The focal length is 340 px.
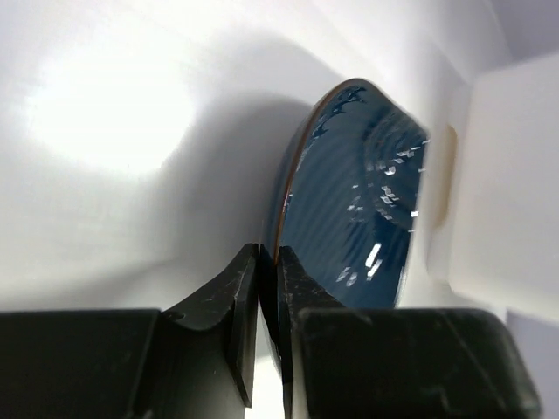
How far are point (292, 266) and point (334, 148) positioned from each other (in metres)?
0.087

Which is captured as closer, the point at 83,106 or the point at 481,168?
the point at 83,106

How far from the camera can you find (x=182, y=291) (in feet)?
0.505

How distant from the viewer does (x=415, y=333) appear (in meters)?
0.032

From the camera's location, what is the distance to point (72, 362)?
1.23 inches

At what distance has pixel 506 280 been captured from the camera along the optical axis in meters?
0.293

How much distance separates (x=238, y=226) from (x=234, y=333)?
108mm

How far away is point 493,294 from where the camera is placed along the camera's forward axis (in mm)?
309

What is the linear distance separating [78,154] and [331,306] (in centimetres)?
10.2

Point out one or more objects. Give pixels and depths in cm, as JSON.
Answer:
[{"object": "navy leaf plate", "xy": [349, 192], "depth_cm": 19.8}]

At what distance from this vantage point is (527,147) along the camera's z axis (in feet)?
0.959

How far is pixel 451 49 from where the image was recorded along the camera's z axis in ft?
1.183

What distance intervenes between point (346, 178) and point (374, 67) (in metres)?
0.114

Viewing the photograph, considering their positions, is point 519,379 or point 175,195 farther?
point 175,195

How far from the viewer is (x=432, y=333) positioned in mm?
32

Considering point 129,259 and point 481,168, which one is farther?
point 481,168

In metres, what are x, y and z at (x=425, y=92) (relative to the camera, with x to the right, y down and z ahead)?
(0.137, -0.116, 0.322)

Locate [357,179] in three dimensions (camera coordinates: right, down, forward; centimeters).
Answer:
(4.5, -2.1, 20.1)
